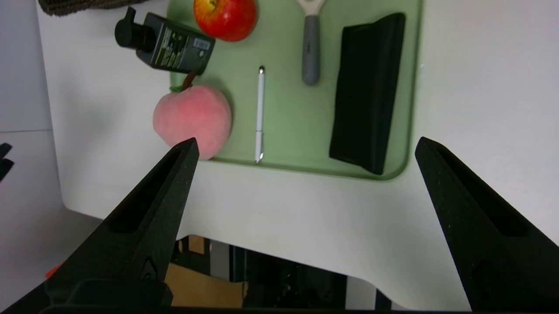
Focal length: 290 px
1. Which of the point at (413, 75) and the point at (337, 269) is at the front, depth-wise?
The point at (413, 75)
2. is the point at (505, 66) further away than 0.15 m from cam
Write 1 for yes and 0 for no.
1
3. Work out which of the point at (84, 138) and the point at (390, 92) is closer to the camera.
The point at (390, 92)
